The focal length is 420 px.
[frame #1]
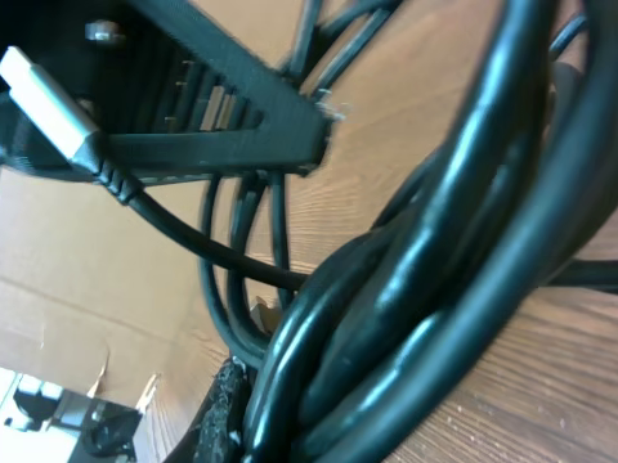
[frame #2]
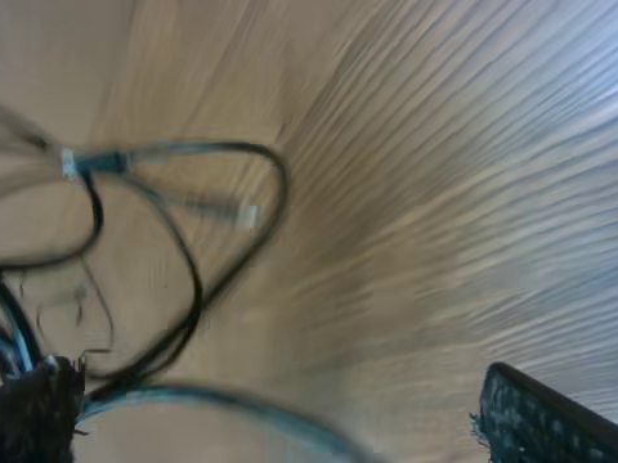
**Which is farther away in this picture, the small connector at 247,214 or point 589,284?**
the small connector at 247,214

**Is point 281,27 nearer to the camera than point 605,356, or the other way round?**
point 605,356

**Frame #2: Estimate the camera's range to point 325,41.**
30.0cm

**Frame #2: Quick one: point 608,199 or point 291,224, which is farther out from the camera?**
point 291,224

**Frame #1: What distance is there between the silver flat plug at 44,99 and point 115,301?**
82.4cm

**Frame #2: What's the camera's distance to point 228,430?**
53.4cm

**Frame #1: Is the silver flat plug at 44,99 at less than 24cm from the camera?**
yes

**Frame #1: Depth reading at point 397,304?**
6.3cm

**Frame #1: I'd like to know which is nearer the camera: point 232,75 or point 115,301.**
point 232,75

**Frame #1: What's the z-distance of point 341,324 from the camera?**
6.9cm

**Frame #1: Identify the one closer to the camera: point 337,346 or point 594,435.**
point 337,346

